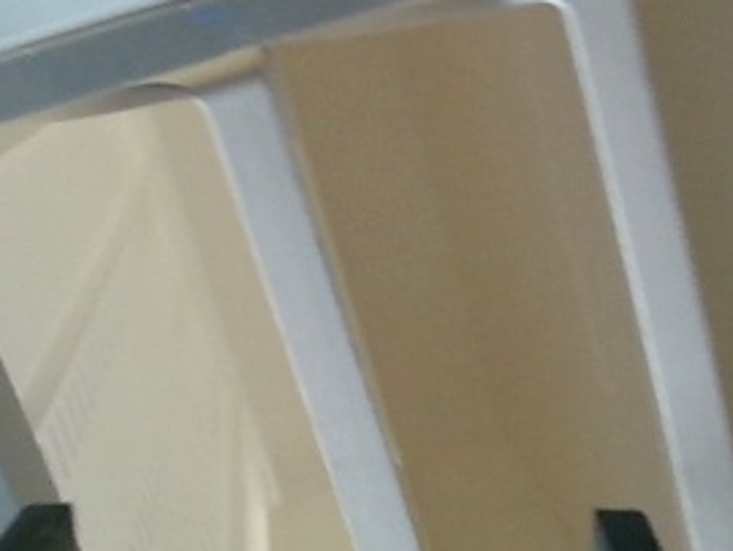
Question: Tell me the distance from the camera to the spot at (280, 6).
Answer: 173 mm.

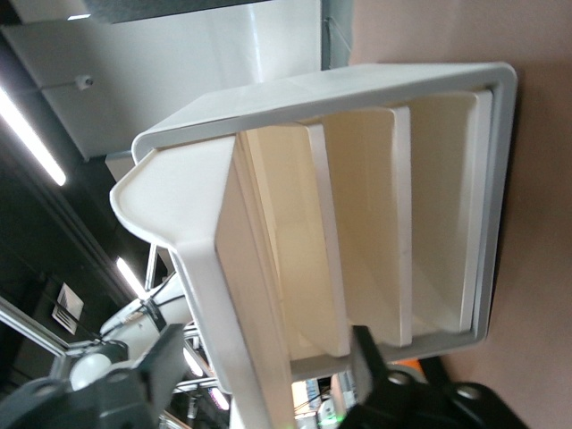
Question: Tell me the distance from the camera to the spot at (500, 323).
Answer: 339 mm.

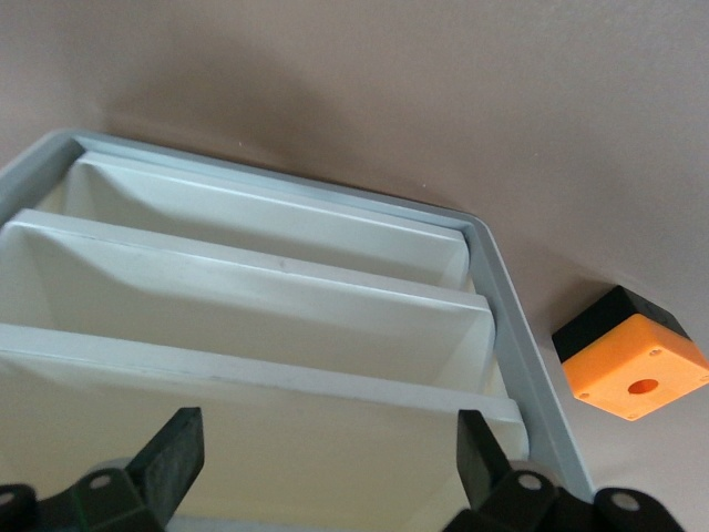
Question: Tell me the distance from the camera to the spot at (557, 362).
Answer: 409 mm.

